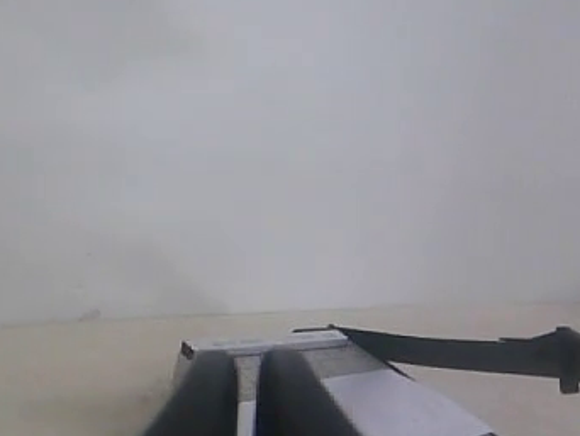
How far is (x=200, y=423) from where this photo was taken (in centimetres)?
9.2

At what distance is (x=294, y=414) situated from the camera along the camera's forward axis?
0.095m

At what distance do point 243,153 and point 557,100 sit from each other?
17.32 inches

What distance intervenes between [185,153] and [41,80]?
0.501ft

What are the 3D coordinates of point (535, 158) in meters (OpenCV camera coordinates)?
(0.303, -0.074, 1.034)

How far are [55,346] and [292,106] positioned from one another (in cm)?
32.0

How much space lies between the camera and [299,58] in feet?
2.577

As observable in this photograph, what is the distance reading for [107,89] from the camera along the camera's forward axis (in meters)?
0.690

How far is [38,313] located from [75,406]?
0.150 metres

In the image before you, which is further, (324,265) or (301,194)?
(324,265)

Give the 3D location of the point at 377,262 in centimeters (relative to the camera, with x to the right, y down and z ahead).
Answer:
(10.1, 5.1, 94.8)

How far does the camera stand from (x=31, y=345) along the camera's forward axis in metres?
0.684

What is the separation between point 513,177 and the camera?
3.362 ft

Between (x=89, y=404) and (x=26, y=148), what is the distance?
0.714 feet

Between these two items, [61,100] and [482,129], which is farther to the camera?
[482,129]

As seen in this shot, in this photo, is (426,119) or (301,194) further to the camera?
(426,119)

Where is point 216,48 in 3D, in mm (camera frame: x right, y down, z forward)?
(-67, -153, 733)

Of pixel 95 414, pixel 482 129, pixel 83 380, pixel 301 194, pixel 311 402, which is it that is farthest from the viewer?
pixel 482 129

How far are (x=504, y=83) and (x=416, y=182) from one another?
0.154 meters

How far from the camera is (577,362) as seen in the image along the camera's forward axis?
1.905ft

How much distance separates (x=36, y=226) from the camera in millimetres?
697

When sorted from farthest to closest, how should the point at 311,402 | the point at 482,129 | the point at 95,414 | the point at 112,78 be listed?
1. the point at 482,129
2. the point at 112,78
3. the point at 95,414
4. the point at 311,402

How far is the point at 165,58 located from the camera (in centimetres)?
71.0
